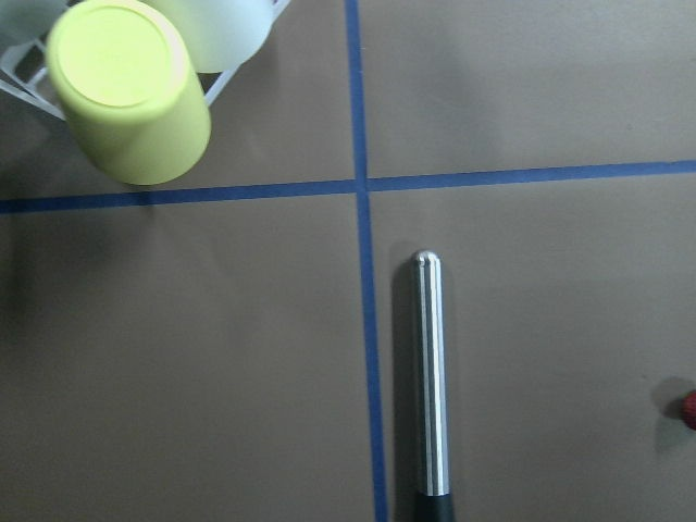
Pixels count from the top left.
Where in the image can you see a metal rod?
<431, 381>

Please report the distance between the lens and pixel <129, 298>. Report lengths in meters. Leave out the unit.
0.365

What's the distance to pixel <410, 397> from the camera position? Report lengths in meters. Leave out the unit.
0.374

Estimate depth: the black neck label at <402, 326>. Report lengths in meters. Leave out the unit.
not visible

